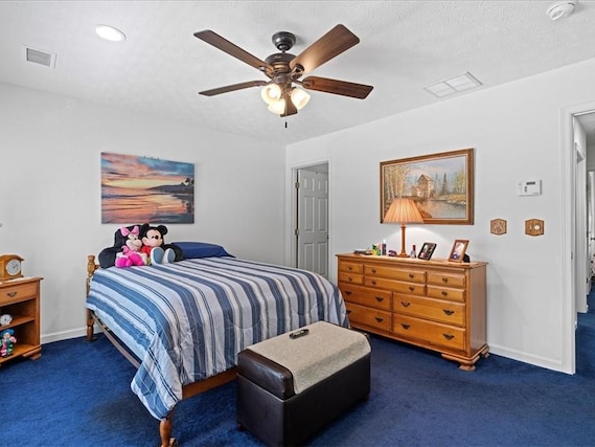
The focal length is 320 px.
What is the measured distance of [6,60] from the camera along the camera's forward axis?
2.51 m

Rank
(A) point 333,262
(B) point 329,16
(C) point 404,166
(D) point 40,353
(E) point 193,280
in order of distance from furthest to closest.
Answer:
1. (A) point 333,262
2. (C) point 404,166
3. (D) point 40,353
4. (E) point 193,280
5. (B) point 329,16

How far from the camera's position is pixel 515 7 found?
1.85m

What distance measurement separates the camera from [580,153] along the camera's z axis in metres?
3.75

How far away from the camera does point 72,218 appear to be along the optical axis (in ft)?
10.9

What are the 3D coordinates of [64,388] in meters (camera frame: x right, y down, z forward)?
(-1.71, 1.21, 2.33)

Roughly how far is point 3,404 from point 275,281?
1.96 metres

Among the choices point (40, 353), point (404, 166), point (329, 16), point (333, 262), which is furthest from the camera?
point (333, 262)

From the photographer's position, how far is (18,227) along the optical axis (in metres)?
3.02

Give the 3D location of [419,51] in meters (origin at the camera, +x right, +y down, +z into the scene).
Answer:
(0.91, -1.27, 2.35)

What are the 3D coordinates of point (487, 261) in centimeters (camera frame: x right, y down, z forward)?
(181, 36, 301)

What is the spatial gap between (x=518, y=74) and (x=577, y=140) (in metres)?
1.36

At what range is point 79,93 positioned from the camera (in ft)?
10.4

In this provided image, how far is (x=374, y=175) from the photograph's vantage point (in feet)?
13.0

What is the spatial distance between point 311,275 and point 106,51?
7.54 ft

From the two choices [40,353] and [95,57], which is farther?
[40,353]

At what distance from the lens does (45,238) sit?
3163mm

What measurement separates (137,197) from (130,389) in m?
2.15

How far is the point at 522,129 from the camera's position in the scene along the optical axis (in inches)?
110

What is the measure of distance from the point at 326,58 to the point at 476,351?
2657mm

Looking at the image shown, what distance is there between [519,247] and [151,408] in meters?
3.07

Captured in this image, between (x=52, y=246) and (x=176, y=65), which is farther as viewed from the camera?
(x=52, y=246)
